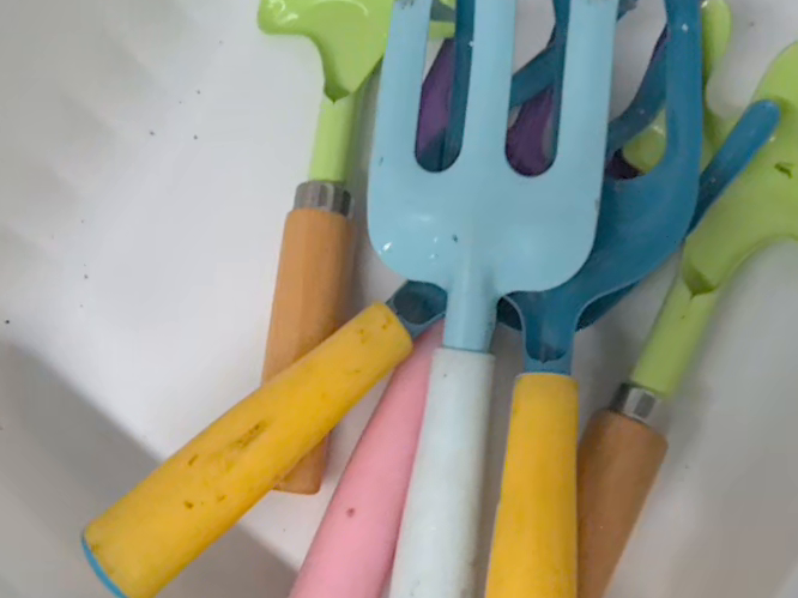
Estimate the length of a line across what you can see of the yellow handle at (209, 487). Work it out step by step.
Actual size ≈ 10.0 cm
Edges: (102, 577), (403, 324)
Apparent size = sqrt((403 - 102)^2 + (577 - 324)^2) = 393 px
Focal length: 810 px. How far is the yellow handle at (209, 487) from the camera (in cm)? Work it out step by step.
Depth = focal length * actual size / apparent size = 810 * 10.0 / 393 = 20.6 cm
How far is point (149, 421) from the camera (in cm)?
26.6
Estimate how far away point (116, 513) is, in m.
0.21
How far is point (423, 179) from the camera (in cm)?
22.3
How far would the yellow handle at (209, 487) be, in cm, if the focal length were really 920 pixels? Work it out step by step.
Depth = focal length * actual size / apparent size = 920 * 10.0 / 393 = 23.4 cm
